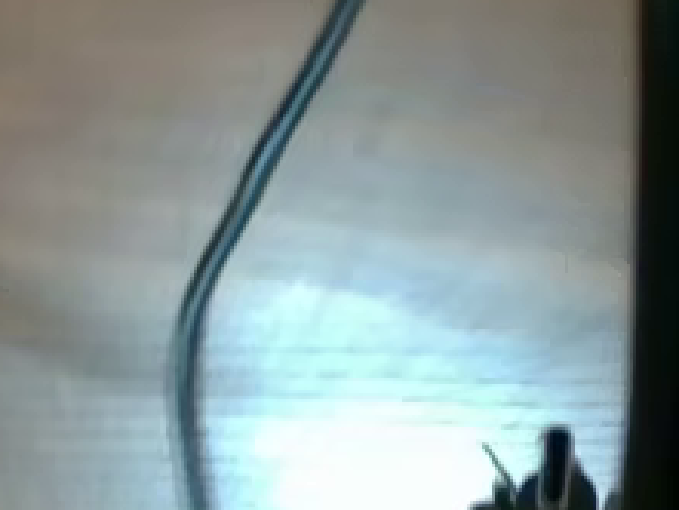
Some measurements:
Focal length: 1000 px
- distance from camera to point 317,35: 20.4 centimetres
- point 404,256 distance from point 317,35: 4.9 centimetres
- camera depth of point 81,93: 21.8 centimetres
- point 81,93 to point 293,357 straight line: 7.1 centimetres
